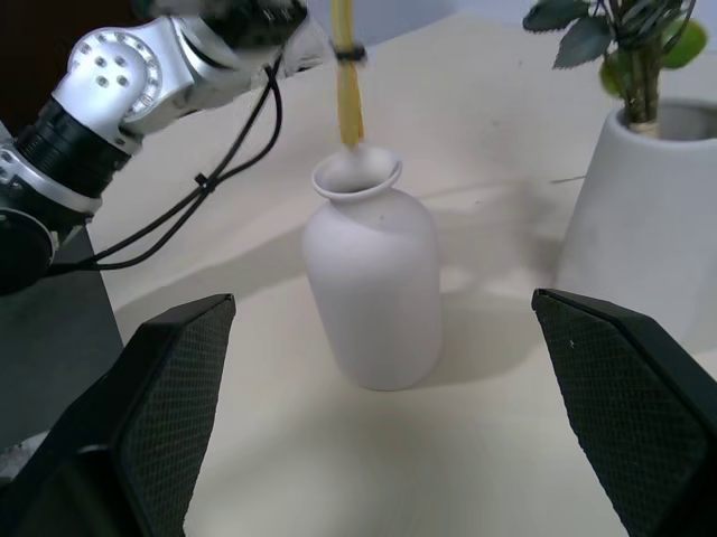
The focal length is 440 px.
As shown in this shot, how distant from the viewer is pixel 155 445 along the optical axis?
6.2 centimetres

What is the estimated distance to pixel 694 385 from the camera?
60 mm

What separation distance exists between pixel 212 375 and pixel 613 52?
237 mm

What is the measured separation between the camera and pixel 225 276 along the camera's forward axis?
39.2cm

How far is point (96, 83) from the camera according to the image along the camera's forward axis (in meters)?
0.260

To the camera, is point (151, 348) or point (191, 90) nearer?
point (151, 348)

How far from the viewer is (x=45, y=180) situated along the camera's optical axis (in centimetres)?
26.5

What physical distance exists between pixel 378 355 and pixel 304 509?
9.2 centimetres

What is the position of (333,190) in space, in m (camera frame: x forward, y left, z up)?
(0.231, 0.010, 0.039)

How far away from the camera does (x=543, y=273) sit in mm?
330

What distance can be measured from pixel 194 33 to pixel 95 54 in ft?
0.242

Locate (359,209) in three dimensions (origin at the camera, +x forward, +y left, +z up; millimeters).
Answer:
(215, -4, 27)

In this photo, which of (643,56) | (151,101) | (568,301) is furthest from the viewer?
(151,101)

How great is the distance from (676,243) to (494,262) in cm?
13.9

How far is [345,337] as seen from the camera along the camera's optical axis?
258mm

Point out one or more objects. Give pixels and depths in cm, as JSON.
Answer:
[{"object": "rounded vase", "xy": [372, 285], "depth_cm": 22.6}]

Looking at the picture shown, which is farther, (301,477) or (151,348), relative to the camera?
(301,477)

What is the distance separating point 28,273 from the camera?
27.1 cm
